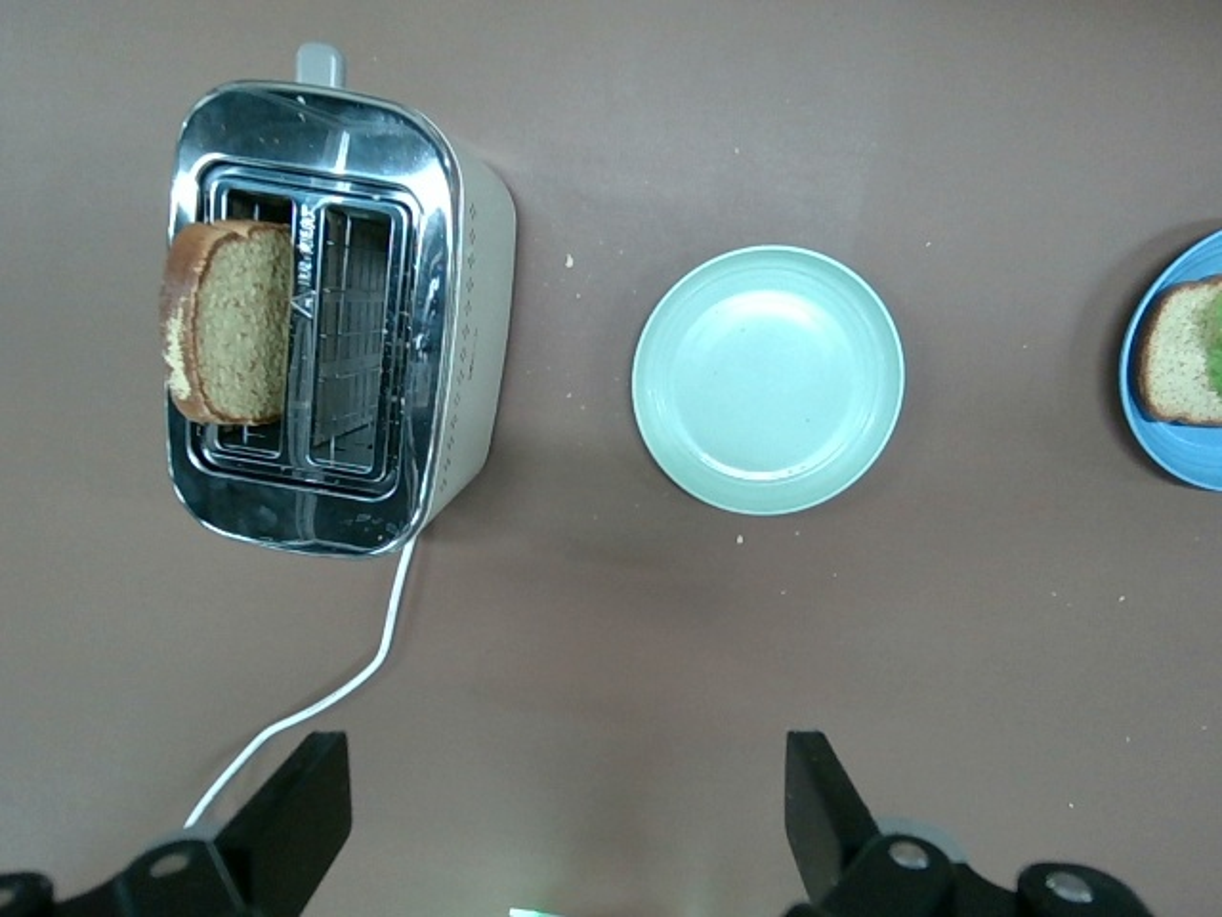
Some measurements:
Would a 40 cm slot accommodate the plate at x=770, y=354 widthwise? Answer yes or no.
yes
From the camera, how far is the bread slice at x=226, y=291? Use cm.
36.2
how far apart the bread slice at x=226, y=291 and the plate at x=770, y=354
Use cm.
36.3
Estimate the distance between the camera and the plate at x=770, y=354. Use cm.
55.6
